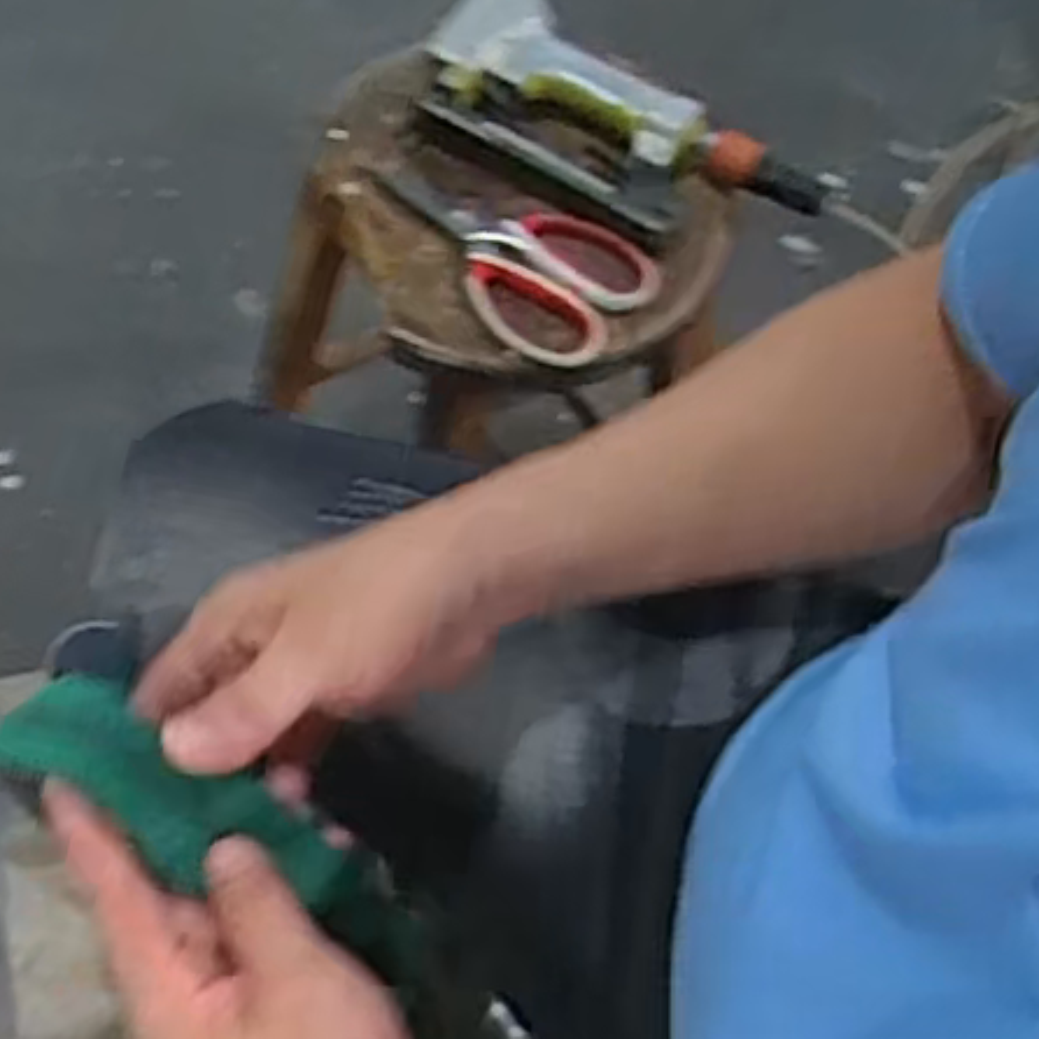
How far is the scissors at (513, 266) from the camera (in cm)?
77.6
